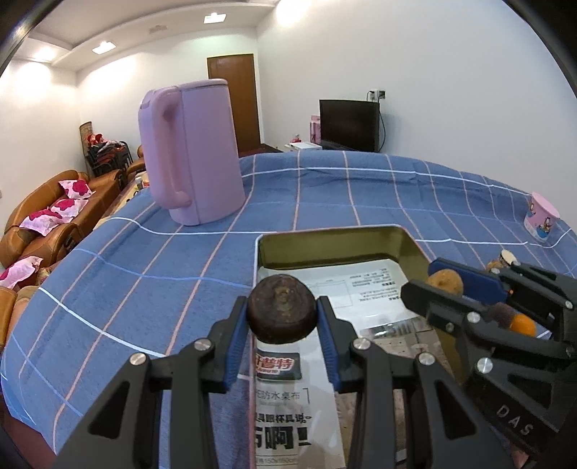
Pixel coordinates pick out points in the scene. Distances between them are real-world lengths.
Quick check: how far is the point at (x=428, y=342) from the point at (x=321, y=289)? 11.4 cm
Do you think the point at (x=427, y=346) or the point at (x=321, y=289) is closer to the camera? the point at (x=427, y=346)
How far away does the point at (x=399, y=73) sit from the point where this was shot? 103.3 cm
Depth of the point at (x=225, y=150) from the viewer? 30.5 cm
